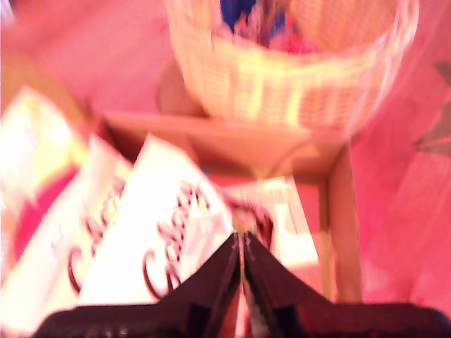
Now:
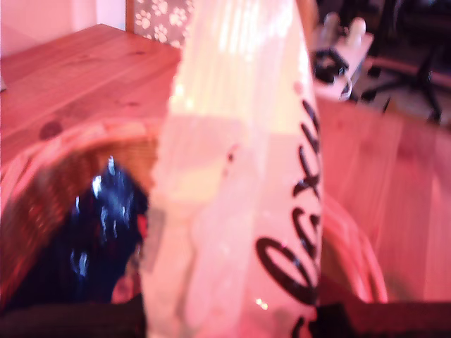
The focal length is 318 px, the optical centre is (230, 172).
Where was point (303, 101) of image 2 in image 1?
out of view
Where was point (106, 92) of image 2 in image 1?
out of view
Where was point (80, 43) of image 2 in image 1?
out of view
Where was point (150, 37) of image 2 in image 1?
out of view
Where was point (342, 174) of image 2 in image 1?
out of view
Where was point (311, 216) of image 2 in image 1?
moved
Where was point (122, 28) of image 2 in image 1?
out of view
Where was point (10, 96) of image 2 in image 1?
out of view
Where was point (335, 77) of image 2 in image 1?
out of view
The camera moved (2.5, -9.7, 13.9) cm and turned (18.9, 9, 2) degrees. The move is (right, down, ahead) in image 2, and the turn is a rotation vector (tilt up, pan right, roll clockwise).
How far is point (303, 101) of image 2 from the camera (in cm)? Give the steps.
Same point in image 1: out of view, so can't triangulate
Estimated depth ≈ 7.6 cm
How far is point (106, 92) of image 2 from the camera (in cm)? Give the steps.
Same point in image 1: out of view, so can't triangulate
Estimated depth ≈ 45.6 cm
